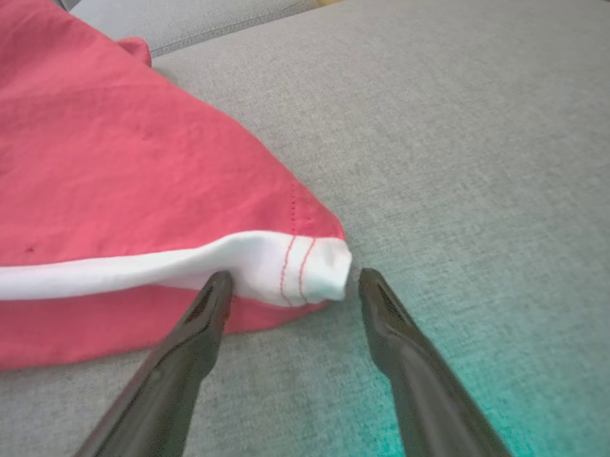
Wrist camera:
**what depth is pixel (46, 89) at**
about 13.1 cm

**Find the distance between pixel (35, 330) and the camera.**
about 10.1 cm

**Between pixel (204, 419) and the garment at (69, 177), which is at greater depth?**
the garment at (69, 177)

